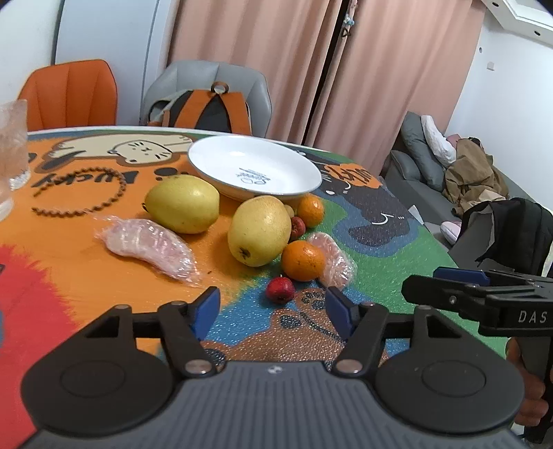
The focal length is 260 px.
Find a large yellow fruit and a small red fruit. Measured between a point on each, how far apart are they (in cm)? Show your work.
Large yellow fruit: at (260, 228), depth ≈ 23.0 cm
Small red fruit: at (279, 290), depth ≈ 21.6 cm
Offset across the image ≈ 5.6 cm
Depth offset = 23.0 − 21.6 = 1.4 cm
Distance = √(offset across the image² + depth offset²) = √(5.6² + 1.4²) = 5.8 cm
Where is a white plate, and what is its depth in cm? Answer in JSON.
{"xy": [244, 167], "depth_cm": 42.3}
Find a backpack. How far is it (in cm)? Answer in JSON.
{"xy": [210, 110], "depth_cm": 76.0}
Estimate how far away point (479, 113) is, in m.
1.731
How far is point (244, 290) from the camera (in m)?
0.231
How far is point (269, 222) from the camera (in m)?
0.236
